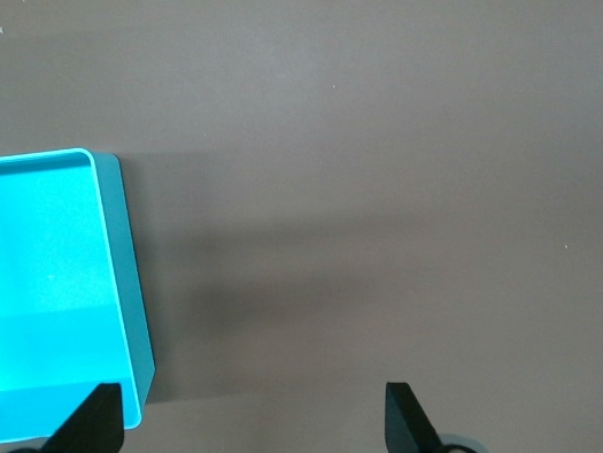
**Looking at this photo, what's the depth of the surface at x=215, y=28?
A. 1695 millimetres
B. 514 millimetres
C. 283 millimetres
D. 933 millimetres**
B. 514 millimetres

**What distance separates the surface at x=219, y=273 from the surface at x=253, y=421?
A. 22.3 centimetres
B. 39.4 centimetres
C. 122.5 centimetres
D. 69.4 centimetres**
A. 22.3 centimetres

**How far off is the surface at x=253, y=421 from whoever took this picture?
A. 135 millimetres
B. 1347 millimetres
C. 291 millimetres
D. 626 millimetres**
D. 626 millimetres

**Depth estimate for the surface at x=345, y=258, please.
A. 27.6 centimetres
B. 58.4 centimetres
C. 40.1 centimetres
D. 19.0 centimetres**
B. 58.4 centimetres

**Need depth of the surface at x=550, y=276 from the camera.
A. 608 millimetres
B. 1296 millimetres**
A. 608 millimetres

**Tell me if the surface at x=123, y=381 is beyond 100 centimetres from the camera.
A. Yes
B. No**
B. No

